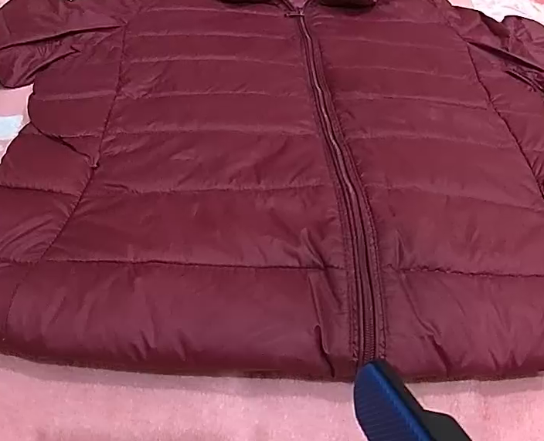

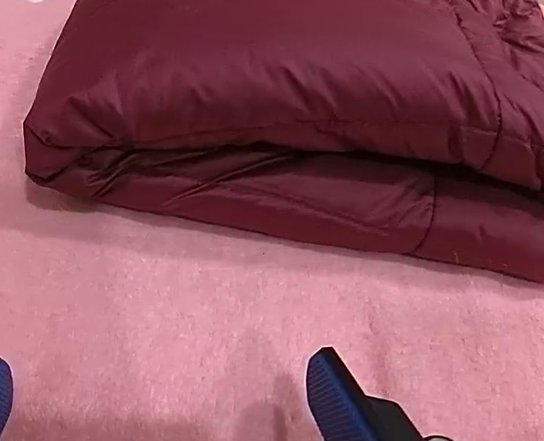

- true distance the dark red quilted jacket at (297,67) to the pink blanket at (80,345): 10.5 cm.
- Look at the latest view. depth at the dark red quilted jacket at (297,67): 13.7 cm.
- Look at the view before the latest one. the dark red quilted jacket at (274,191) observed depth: 29.5 cm.
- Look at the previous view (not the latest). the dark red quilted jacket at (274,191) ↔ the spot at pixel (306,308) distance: 8.7 cm.
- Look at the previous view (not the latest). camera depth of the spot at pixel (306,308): 23.6 cm.
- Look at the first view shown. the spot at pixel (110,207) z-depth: 28.1 cm.
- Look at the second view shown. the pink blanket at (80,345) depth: 12.9 cm.
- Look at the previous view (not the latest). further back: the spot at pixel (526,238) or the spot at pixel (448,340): The spot at pixel (526,238).
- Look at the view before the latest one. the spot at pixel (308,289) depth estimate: 24.4 cm.
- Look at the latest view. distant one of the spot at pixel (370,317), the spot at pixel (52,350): The spot at pixel (370,317).
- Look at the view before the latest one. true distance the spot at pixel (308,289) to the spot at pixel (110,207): 13.2 cm.
